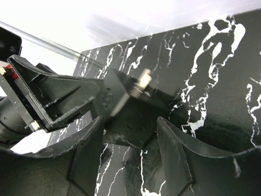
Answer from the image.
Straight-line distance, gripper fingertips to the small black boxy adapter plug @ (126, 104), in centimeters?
2.0
